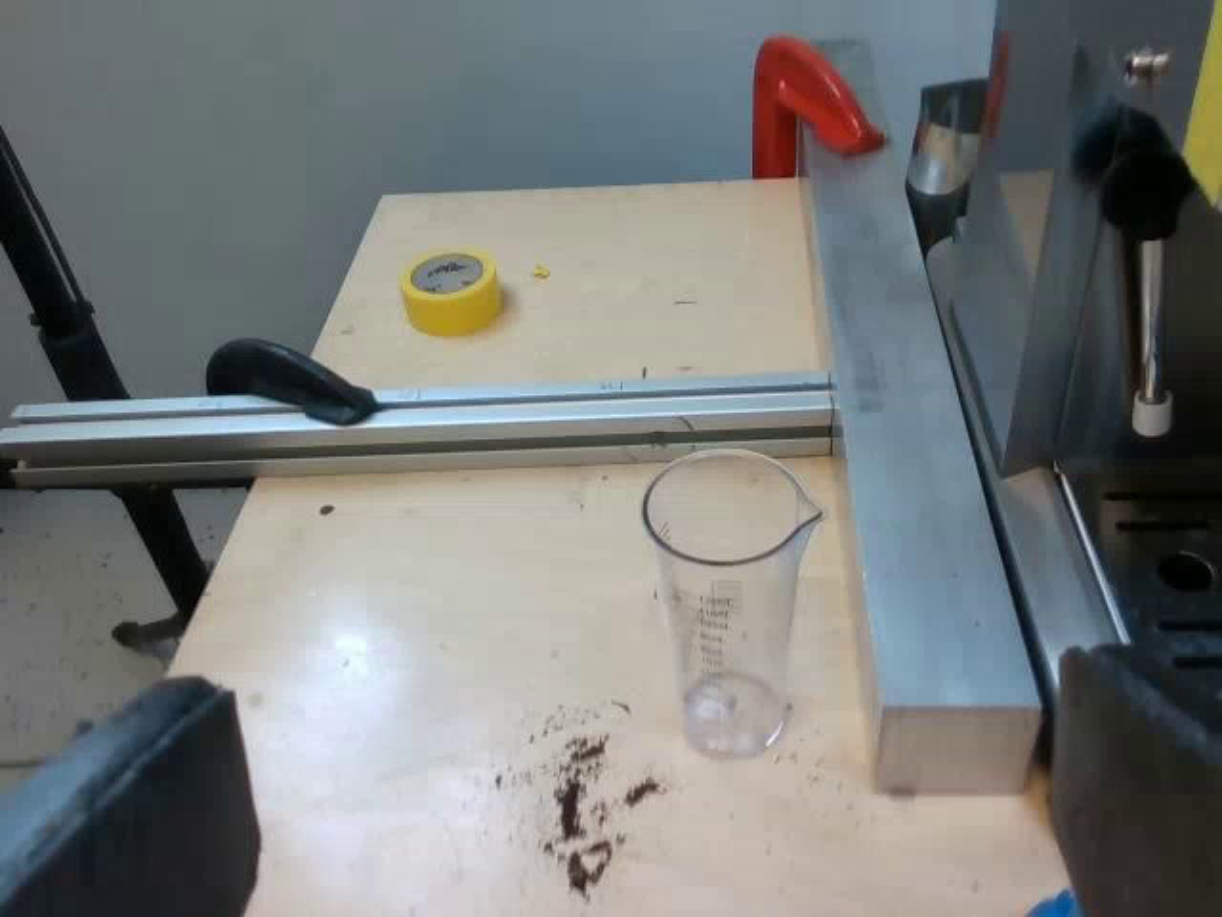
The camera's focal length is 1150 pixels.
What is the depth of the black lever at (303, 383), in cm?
58.8
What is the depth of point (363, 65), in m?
0.927
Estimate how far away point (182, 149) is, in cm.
99.3
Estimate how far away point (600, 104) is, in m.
0.924
